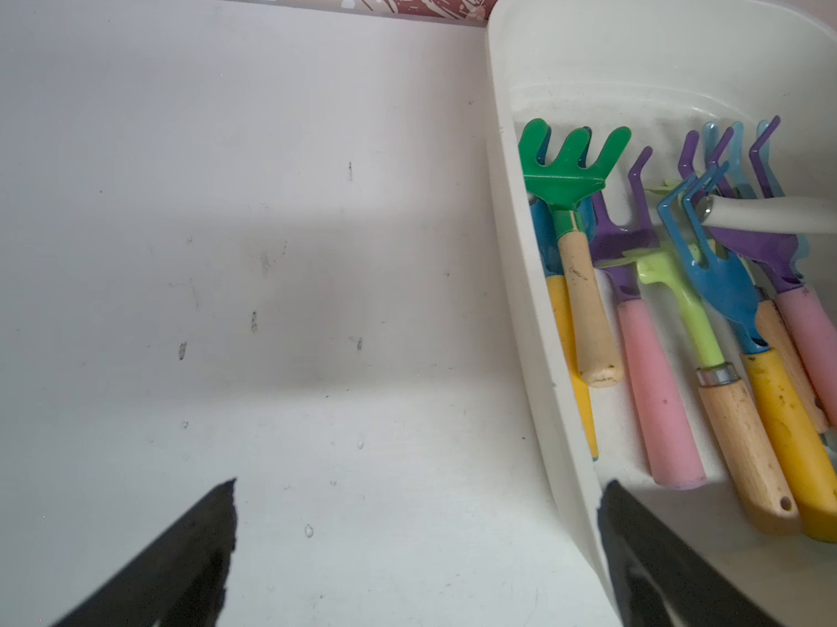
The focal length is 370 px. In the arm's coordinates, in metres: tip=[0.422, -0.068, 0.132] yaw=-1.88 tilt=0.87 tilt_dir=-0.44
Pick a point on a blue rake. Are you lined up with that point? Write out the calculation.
Blue rake: pixel (720, 285)
Where the gripper would land, going straight down: (385, 473)
Gap right in the image ≈ 0.197 m
Gap up in the image ≈ 0.097 m
Image right, in the arm's axes = (cos(yaw), sin(yaw)) = (cos(-1.88), sin(-1.88)) = (-0.304, -0.953)
Image up, in the arm's axes = (-sin(yaw), cos(yaw)) = (0.953, -0.304)
Move = gap right · image right + gap up · image up = 0.197 · (-0.304, -0.953) + 0.097 · (0.953, -0.304) = (0.033, -0.217) m
Target = tip + move = (0.422, -0.068) + (0.033, -0.217) = (0.455, -0.285) m
Distance to move = √(0.033² + (-0.217)²) = 0.219 m
Lined up (within 0.02 m)? 0.219 ≥ 0.02, so no
